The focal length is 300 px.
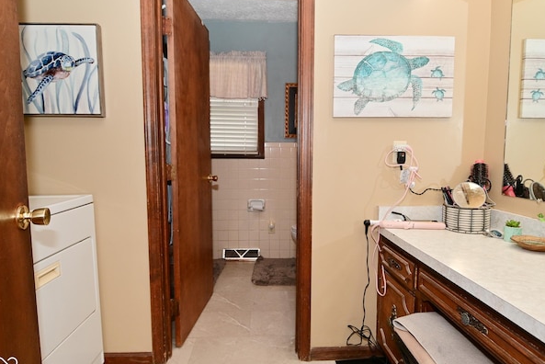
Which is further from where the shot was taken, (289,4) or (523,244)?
(289,4)

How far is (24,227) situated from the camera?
0.81m

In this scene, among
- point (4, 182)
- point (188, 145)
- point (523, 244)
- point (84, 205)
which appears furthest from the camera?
point (188, 145)

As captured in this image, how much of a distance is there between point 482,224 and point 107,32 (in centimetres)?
215

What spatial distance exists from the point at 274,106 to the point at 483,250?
2.60m

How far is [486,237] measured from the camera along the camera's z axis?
1411 mm

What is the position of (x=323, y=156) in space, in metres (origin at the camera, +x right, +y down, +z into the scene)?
(0.28, -0.14, 1.69)

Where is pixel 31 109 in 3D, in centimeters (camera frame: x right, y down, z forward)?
(-125, -37, 158)

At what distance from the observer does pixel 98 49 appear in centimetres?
158

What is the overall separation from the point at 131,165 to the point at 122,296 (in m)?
0.74

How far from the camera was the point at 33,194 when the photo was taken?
162cm

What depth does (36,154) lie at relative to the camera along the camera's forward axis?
64.1 inches

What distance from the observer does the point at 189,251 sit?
200 cm

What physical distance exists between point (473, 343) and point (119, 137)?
1.83 meters

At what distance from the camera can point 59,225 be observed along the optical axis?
1.32 meters

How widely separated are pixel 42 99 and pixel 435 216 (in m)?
2.21

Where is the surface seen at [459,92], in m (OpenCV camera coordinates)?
(1.04, -0.50, 1.68)

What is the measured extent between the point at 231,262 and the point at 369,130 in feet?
7.71

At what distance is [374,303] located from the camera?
5.78ft

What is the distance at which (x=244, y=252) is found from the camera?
3.47 metres

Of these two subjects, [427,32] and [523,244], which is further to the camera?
[427,32]

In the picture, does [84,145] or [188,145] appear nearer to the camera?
[84,145]

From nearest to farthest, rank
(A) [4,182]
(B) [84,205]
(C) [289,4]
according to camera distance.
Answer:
(A) [4,182] < (B) [84,205] < (C) [289,4]
